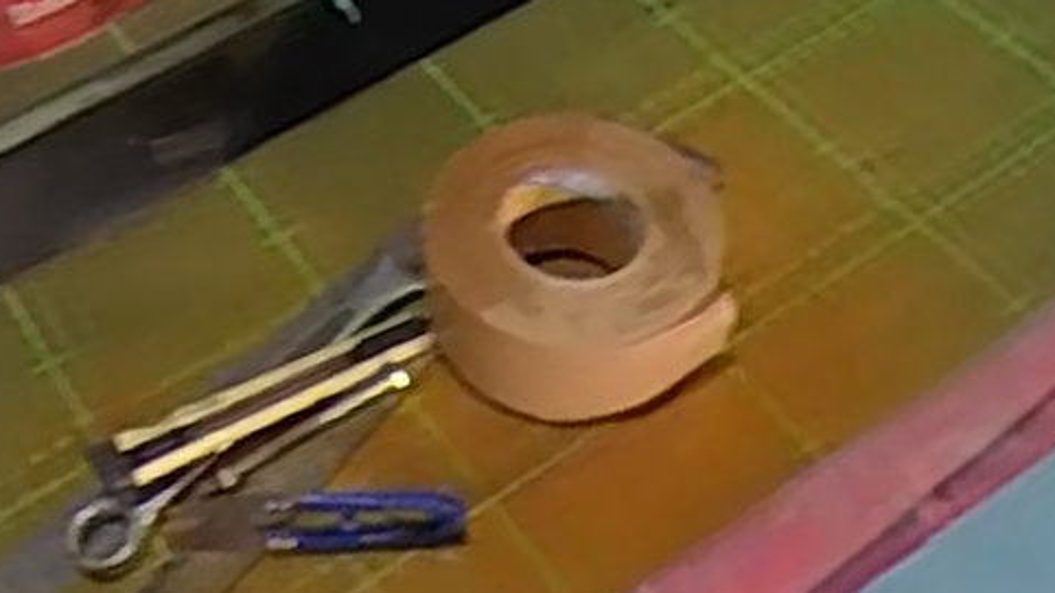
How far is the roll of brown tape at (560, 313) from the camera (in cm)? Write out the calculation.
Opposite edges: (424, 268), (724, 268)
Real span ≈ 11.1 cm
Span in pixels = 724 - 424 = 300 px
Focal length ≈ 1640 px
Depth = focal length * real span / span in pixels = 1640 * 11.1 / 300 = 60.7 cm
